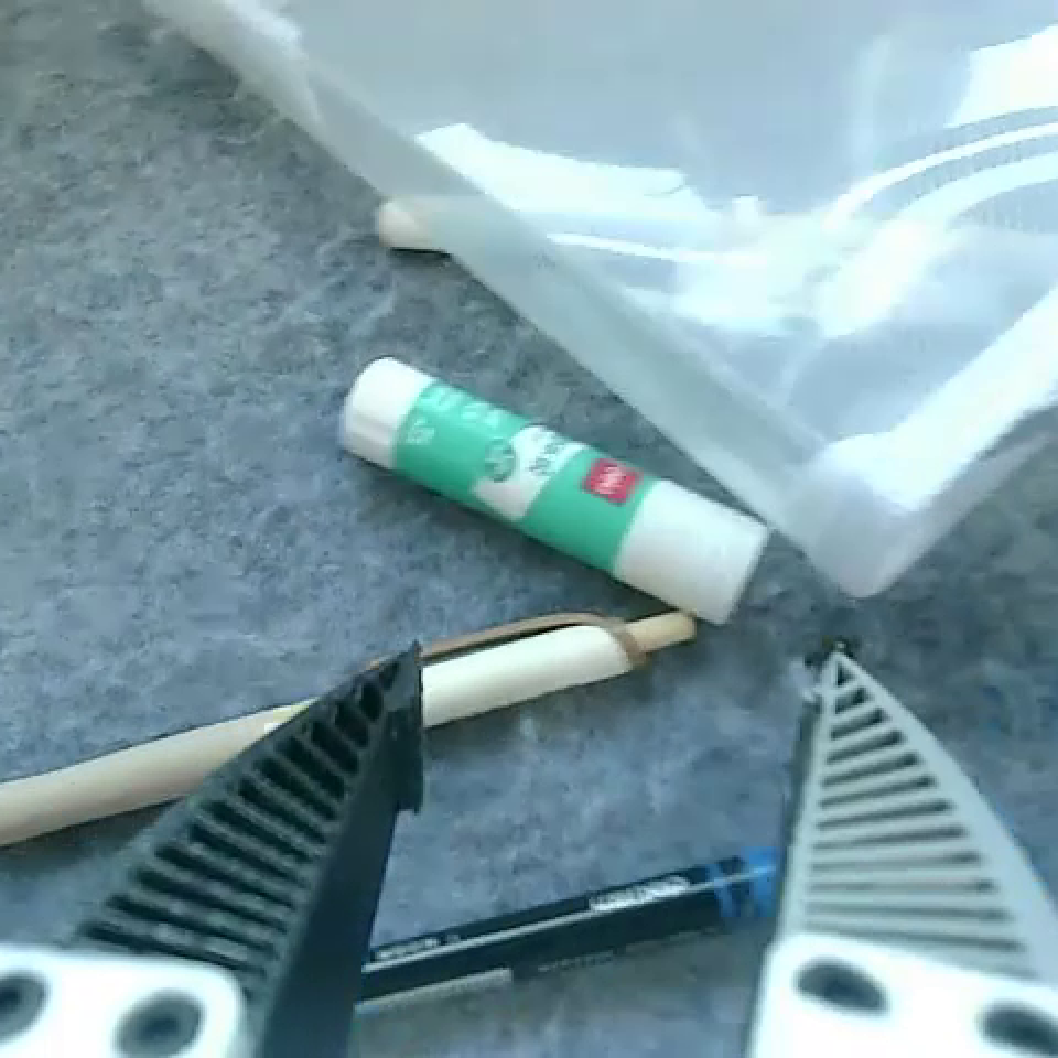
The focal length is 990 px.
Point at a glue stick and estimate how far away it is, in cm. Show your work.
Pixel: (666, 541)
Edge pixels: (346, 399), (749, 578)
Size in pixels = √((749 - 346)² + (578 - 399)²) = 441 px
Physical size ≈ 8.0 cm
Depth = focal length × physical size / size in pixels = 990 × 8.0 / 441 = 18.0 cm
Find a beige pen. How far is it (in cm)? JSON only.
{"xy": [560, 660], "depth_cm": 17.3}
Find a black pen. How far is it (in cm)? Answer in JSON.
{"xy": [490, 953], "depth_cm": 15.6}
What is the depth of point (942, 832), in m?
0.086
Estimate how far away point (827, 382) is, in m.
0.196
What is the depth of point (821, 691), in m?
0.107
